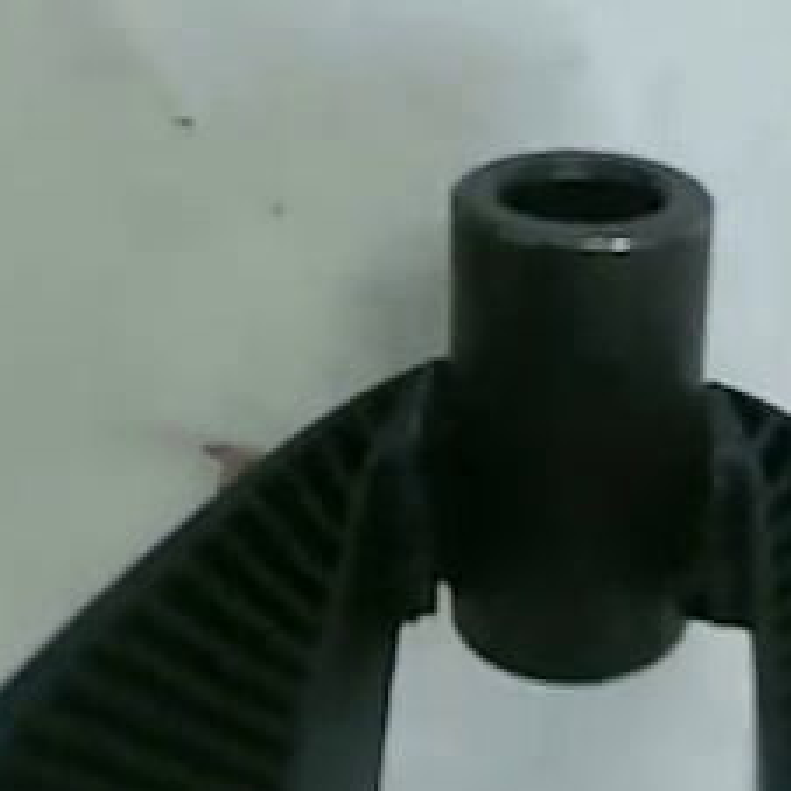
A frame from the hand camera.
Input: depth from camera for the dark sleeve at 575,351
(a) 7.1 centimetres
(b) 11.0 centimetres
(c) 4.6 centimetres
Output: (b)
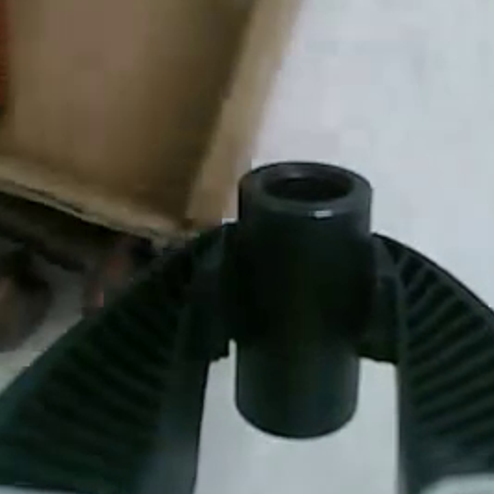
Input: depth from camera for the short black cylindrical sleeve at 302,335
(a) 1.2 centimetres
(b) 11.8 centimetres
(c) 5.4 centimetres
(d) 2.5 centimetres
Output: (b)
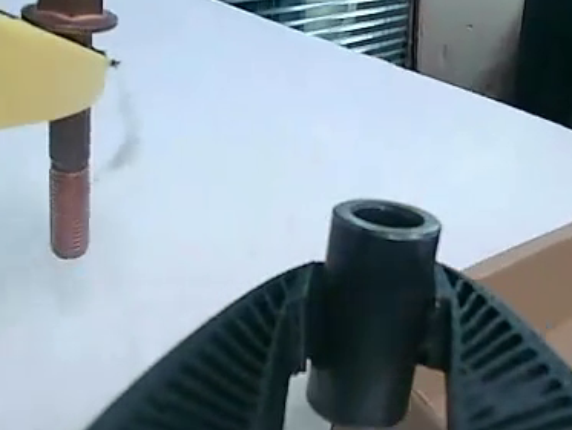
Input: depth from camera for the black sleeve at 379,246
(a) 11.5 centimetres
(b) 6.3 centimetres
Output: (a)
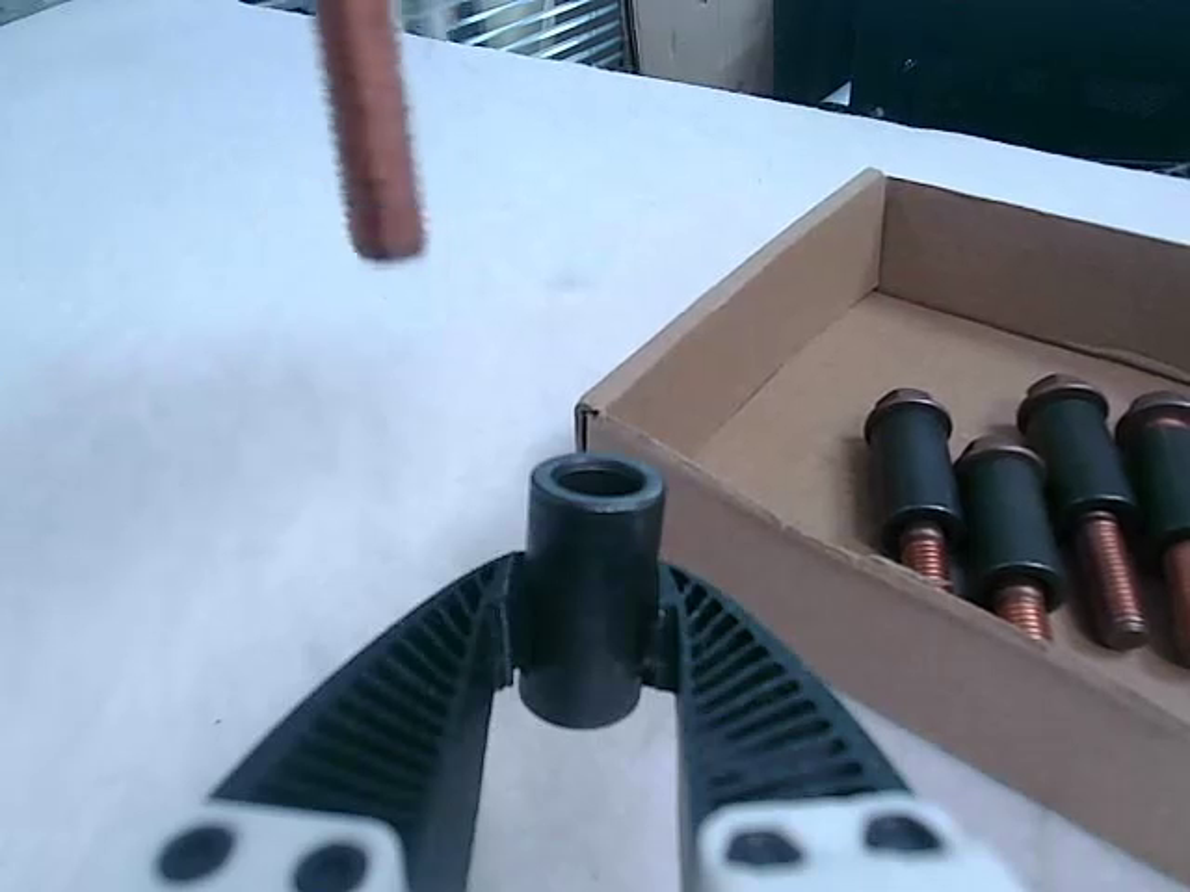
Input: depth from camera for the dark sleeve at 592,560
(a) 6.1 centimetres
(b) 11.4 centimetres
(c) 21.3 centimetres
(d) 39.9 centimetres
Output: (b)
